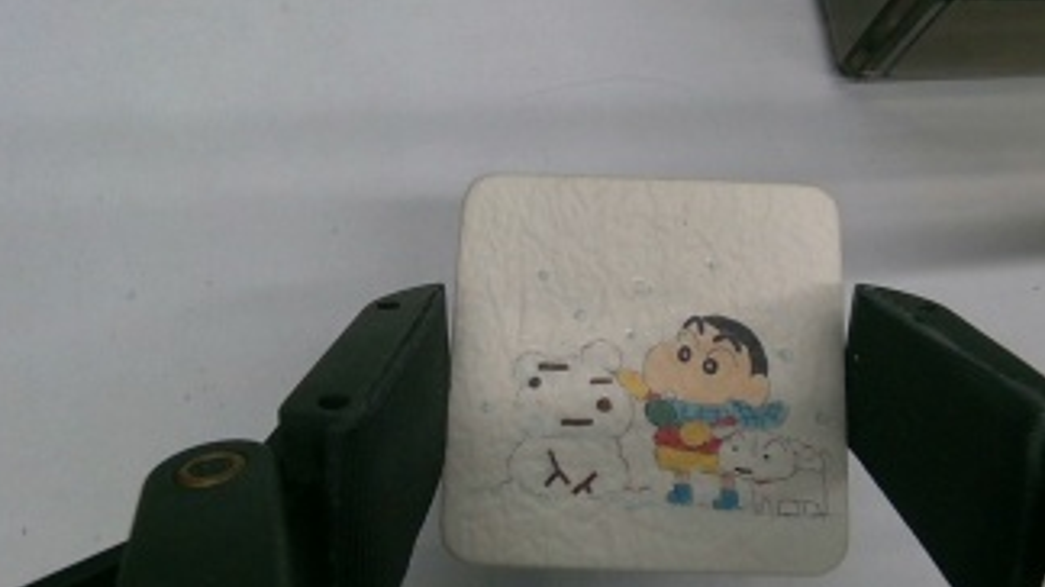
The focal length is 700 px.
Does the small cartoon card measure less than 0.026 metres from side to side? No
